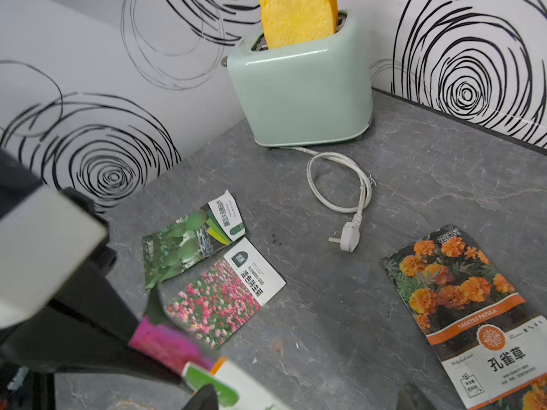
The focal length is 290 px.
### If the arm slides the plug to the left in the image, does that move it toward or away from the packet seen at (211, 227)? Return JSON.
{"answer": "toward"}

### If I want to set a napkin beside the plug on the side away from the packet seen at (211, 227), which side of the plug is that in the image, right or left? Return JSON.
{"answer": "right"}

